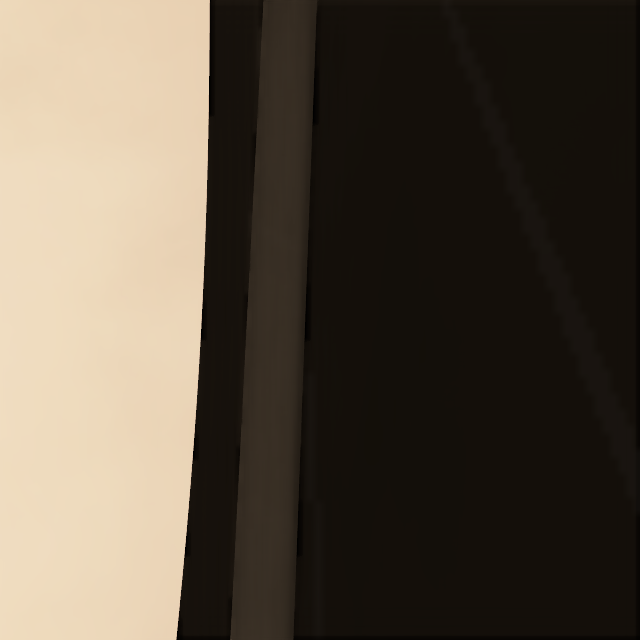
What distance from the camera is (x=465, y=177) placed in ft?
0.381

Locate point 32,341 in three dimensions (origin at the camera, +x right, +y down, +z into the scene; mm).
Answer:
(-230, 17, 399)

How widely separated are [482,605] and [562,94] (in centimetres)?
9.4

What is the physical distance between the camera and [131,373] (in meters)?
0.407

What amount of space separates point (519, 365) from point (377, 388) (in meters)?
0.098

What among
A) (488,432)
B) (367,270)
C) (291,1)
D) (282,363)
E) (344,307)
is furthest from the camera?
(291,1)

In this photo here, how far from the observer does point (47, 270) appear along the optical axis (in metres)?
0.407

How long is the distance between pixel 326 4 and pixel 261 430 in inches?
13.71

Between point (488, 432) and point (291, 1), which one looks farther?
point (291, 1)

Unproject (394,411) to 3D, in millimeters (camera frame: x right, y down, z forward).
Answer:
(24, 30, 162)

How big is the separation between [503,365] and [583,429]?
2.4cm

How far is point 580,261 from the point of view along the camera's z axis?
0.243 feet

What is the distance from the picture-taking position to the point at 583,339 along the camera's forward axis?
72 millimetres

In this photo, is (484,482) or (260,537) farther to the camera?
(260,537)

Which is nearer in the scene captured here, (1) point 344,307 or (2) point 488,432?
(2) point 488,432

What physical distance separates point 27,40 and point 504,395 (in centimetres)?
50.7

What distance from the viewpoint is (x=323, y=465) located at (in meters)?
0.297

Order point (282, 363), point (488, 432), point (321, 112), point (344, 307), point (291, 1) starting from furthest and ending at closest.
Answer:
1. point (291, 1)
2. point (282, 363)
3. point (321, 112)
4. point (344, 307)
5. point (488, 432)

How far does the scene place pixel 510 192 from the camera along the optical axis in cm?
9.5

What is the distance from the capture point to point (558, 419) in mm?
77

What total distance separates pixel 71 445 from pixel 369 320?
1.003 feet

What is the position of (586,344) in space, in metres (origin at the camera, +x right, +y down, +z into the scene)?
(0.038, 0.004, 0.072)

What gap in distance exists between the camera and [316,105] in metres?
0.431
